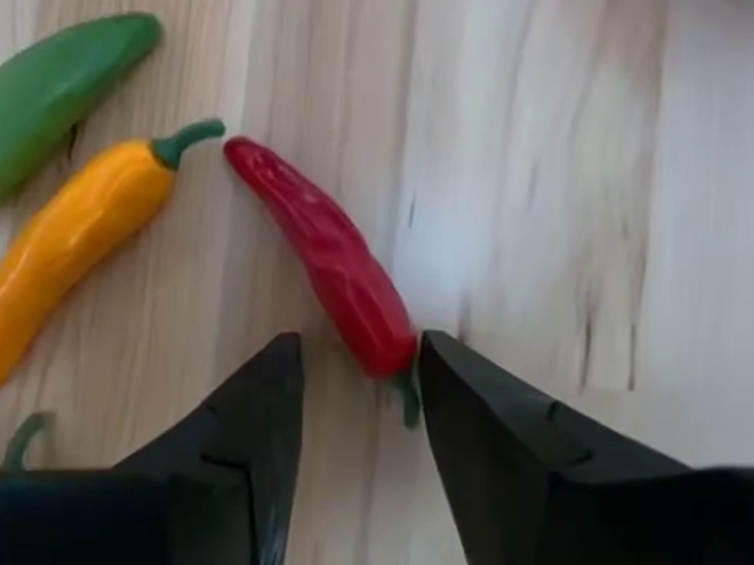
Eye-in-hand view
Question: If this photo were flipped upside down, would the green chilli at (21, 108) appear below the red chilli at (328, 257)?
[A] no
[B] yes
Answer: B

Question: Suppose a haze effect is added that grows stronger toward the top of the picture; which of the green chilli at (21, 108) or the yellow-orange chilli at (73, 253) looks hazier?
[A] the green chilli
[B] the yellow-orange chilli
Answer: A

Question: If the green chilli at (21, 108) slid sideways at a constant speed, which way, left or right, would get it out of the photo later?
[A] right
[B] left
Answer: A

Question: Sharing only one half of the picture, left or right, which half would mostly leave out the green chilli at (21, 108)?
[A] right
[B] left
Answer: A

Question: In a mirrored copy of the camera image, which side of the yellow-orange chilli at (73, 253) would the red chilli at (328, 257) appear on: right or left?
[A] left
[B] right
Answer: A

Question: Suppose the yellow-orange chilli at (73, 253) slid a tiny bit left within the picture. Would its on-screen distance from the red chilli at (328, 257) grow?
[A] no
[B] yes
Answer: B

